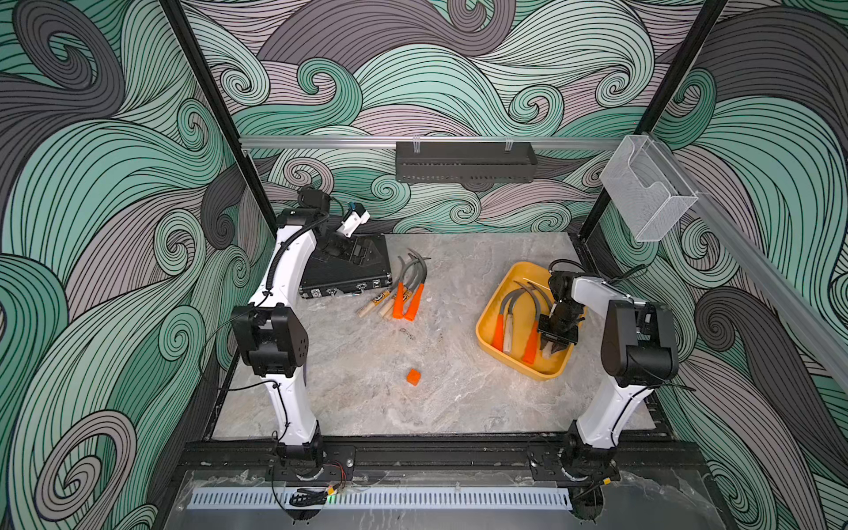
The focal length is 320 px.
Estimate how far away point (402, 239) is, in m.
1.230
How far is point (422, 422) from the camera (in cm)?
81.0
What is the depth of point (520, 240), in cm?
122.5
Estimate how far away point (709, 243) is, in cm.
75.1
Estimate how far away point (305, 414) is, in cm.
63.5
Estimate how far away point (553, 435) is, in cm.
81.4
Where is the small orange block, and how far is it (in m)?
(412, 377), 0.860 m
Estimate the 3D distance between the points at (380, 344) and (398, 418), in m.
0.214
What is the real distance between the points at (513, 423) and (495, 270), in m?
0.496
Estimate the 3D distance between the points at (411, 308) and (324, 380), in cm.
32.9
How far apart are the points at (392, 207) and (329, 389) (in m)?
0.649
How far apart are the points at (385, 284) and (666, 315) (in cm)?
74.0
